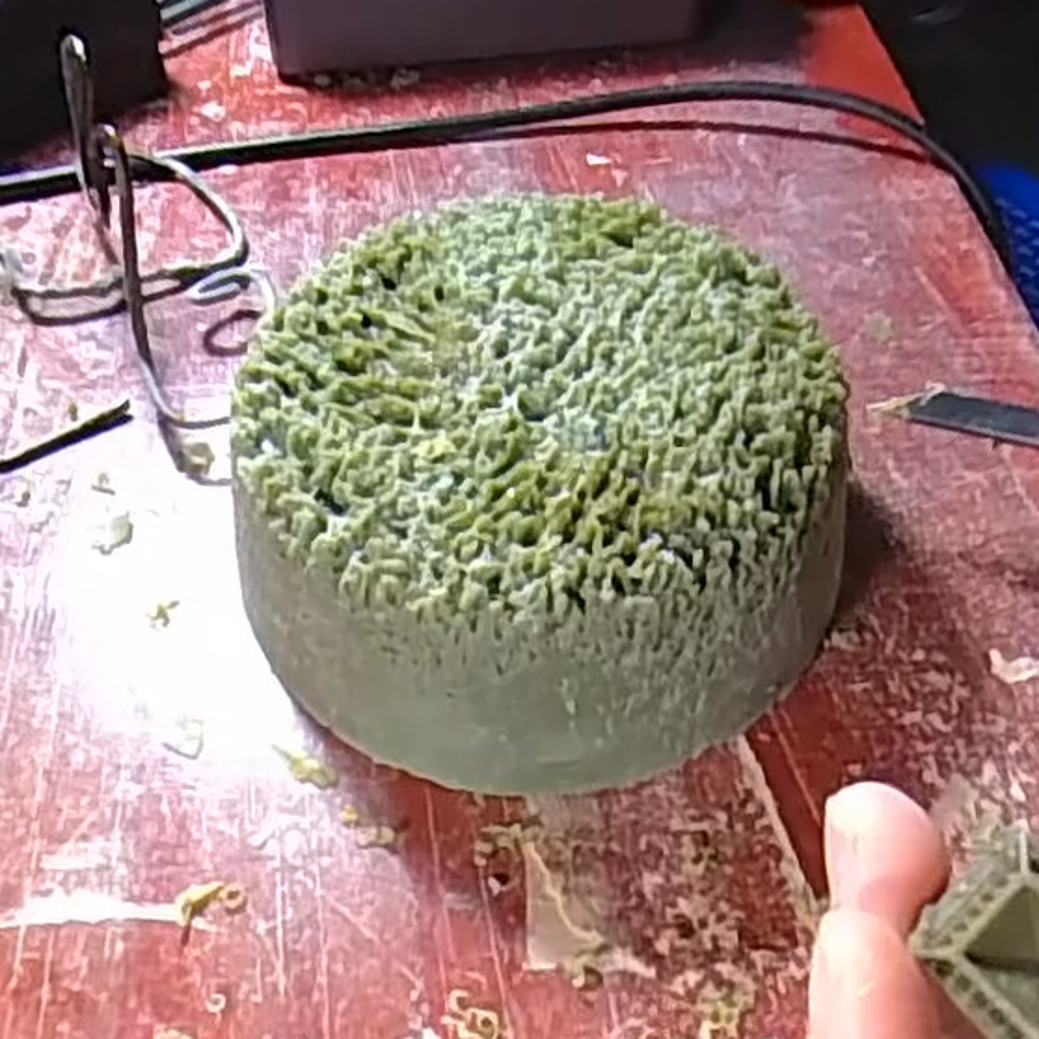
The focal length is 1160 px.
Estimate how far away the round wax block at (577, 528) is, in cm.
20.3
